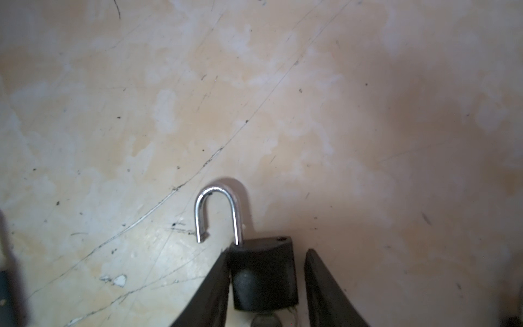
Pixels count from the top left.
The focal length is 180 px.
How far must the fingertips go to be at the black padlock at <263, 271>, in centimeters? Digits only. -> 0.7
